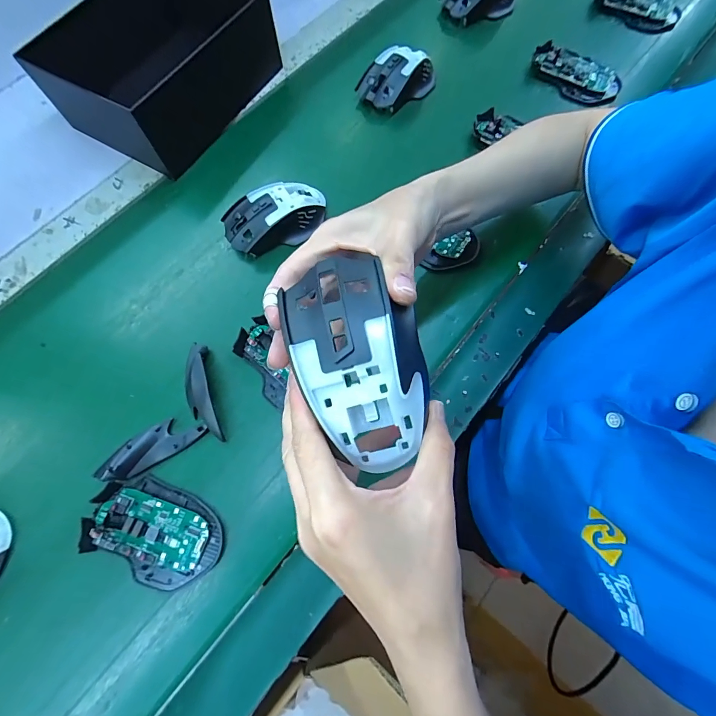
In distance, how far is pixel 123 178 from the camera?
446 millimetres

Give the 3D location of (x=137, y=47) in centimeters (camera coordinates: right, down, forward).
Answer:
(-27.0, -38.1, 44.7)

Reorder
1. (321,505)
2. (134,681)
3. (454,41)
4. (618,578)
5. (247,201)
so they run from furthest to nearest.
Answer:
(454,41)
(247,201)
(134,681)
(618,578)
(321,505)

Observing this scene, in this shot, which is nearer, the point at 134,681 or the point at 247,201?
the point at 134,681

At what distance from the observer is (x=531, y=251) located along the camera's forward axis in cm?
40.5

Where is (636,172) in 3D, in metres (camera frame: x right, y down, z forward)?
(0.203, -0.135, 0.266)

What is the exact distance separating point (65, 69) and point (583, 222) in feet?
2.025

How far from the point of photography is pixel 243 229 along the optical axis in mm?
389

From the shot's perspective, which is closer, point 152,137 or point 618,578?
point 618,578

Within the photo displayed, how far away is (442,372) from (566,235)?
8.63 inches

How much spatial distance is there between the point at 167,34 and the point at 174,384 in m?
0.433

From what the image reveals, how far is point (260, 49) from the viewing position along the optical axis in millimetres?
460

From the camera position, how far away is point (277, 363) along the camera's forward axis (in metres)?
0.202

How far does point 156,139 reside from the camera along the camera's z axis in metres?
0.400

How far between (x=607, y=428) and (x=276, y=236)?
1.129ft

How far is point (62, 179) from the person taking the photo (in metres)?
0.456

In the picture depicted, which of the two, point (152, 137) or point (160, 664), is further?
point (152, 137)

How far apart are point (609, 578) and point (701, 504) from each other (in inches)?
2.97

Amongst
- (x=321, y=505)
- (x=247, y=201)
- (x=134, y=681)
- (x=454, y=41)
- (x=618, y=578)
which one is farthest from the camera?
(x=454, y=41)

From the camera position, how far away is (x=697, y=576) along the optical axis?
0.170 metres

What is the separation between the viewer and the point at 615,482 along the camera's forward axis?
0.221 metres

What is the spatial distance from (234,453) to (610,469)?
29.1 centimetres

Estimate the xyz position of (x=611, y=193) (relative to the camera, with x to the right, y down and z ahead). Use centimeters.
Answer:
(20.0, -13.0, 28.8)
